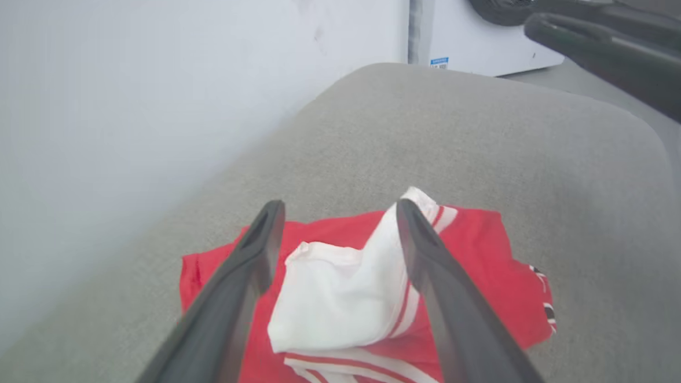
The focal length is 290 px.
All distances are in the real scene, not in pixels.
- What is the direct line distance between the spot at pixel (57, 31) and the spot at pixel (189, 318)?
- 47.1 centimeters
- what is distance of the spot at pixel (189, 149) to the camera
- 52.9 centimeters
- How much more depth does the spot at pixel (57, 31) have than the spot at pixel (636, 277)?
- 10.2 centimeters
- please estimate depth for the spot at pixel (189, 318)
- 6.4 centimeters
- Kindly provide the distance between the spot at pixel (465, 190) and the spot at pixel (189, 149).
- 47.8 centimeters
